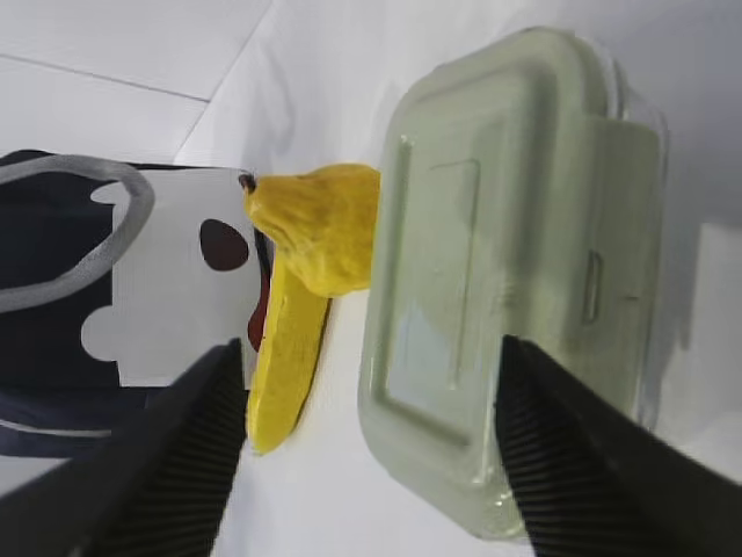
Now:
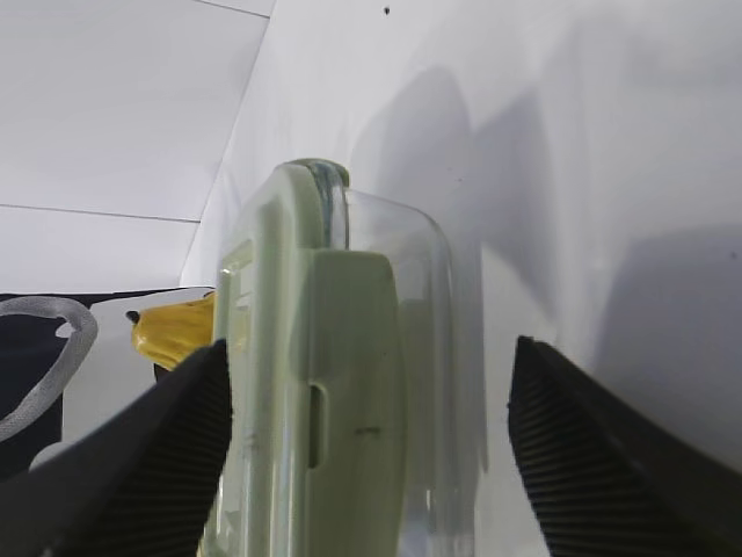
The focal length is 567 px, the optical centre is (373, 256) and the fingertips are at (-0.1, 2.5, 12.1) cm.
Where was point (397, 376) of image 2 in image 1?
[648, 254]
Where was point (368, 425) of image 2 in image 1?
[633, 293]
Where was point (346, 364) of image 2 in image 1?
[617, 237]
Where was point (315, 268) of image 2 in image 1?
[603, 136]
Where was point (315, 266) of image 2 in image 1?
[603, 134]
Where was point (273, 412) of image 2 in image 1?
[534, 274]
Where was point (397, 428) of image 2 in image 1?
[644, 301]
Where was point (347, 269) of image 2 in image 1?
[628, 140]
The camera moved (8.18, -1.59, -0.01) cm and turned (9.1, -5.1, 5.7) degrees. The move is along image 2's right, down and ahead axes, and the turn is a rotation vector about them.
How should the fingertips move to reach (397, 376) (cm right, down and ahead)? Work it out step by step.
Match in image 1: (648, 254)
Lens distortion: small
Corrected for the turn = (648, 254) rotated by (-9.1, 5.1, -5.7) degrees = (719, 315)
Parallax in x = 719 - 397 = 322 px
Pixels from centre = 719 - 373 = 346 px
Depth = (focal length × move right - pixels from centre × move ahead) / parallax = (567 × 8.18 - 346 × (-0.01)) / 322 = (4638.06 - (-3.46)) / 322 = 4641.52 / 322 = 14.4 cm
Right of the camera = (x - centre x) × depth / focal length = (397 - 373) × 14.4 / 567 = 0.6 cm
Down from the camera = (y - centre y) × depth / focal length = (376 - 256) × 14.4 / 567 = 3.0 cm
From the fingertips = (right, down, depth) - fingertips = (0.6, 3.0, 14.4) - (-0.1, 2.5, 12.1) = (0.7, 0.5, 2.3) cm
Is that point where the fingertips would close? no
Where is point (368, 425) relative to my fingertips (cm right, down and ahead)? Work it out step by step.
Match in image 1: (633, 293)
Lens distortion: small
Corrected for the turn = (633, 293) rotated by (-9.1, 5.1, -5.7) degrees = (710, 358)
Parallax in x = 710 - 368 = 342 px
Pixels from centre = 710 - 373 = 337 px
Depth = (focal length × move right - pixels from centre × move ahead) / parallax = (567 × 8.18 - 337 × (-0.01)) / 342 = (4638.06 - (-3.37)) / 342 = 4641.43 / 342 = 13.6 cm
Right of the camera = (x - centre x) × depth / focal length = (368 - 373) × 13.6 / 567 = -0.1 cm
Down from the camera = (y - centre y) × depth / focal length = (425 - 256) × 13.6 / 567 = 4.1 cm
From the fingertips = (right, down, depth) - fingertips = (-0.1, 4.1, 13.6) - (-0.1, 2.5, 12.1) = (0.0, 1.6, 1.5) cm
Is that point where the fingertips would close? no
